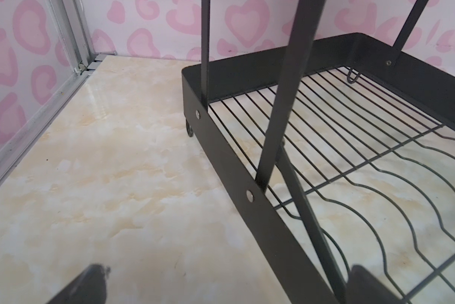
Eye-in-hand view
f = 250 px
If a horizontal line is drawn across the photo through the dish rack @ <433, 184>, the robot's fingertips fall below it.
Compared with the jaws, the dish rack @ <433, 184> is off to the right.
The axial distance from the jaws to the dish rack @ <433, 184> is 144 mm.
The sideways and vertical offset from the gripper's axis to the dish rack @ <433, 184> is 214 mm right and 70 mm down.
